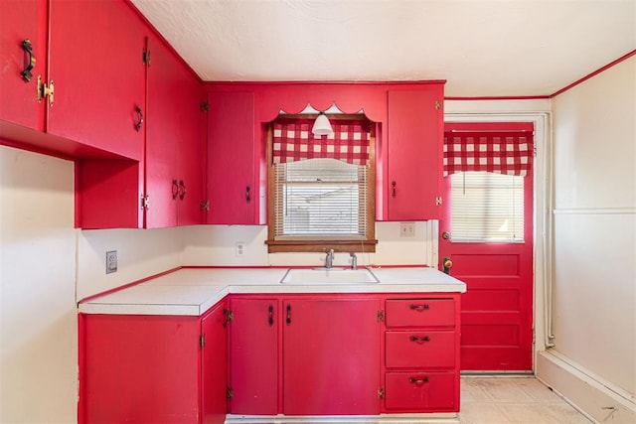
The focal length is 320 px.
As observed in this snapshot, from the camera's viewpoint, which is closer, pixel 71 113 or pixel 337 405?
pixel 71 113

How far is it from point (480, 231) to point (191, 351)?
2314 millimetres

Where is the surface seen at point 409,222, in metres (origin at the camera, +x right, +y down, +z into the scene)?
(0.74, 0.09, 2.62)

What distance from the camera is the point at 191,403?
5.12ft

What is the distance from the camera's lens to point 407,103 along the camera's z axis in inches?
91.0

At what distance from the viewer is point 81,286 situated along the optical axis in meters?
1.60

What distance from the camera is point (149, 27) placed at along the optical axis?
1.65 meters

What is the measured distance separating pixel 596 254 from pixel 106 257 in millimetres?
3048

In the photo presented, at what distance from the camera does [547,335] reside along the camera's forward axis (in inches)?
104

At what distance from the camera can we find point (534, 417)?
2156 millimetres

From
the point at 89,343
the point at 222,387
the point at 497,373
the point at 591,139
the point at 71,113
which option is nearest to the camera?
the point at 71,113

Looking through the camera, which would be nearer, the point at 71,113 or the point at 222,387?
the point at 71,113

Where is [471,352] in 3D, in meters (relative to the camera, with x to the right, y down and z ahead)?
(1.28, 1.17, 2.69)

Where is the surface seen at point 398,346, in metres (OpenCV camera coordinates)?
(0.50, 0.83, 2.00)

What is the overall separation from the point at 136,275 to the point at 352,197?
5.36 ft

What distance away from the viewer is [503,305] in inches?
106

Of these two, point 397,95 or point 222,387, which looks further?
point 397,95

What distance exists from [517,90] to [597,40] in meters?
0.71

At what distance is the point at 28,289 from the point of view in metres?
1.33

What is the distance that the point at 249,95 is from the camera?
234 centimetres

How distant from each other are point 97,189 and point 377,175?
179 centimetres

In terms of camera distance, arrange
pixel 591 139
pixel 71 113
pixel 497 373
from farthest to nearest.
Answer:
1. pixel 497 373
2. pixel 591 139
3. pixel 71 113

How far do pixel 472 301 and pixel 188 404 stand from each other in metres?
2.22
